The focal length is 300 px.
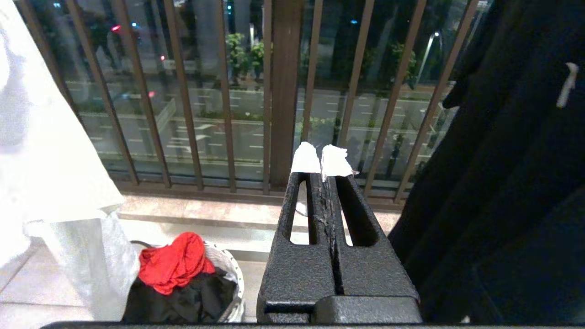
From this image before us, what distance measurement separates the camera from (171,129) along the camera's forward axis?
1010mm

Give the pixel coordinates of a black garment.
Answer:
(512, 160)

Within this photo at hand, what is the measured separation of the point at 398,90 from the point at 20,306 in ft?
4.877

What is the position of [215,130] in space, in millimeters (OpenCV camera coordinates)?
(-265, -122, 1002)

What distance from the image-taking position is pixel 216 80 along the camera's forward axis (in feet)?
2.886

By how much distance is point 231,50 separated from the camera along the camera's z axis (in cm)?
81.7

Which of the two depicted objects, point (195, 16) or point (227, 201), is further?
point (227, 201)

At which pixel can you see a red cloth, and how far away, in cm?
[173,262], 84.0 cm

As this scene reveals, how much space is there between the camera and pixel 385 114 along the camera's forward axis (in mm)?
914

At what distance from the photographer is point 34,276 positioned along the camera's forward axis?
1136mm

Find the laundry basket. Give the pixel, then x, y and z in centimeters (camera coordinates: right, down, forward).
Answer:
(231, 274), at (-17.9, 30.7, 84.3)

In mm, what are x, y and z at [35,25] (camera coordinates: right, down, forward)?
(-706, -389, 806)

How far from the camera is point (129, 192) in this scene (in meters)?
1.130

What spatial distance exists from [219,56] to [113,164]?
645 mm

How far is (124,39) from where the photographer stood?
81.3cm

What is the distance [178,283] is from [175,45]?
2.183 ft

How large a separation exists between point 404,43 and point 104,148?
1069mm

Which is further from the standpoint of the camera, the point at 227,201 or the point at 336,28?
the point at 227,201

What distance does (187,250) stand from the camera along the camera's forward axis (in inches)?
34.17
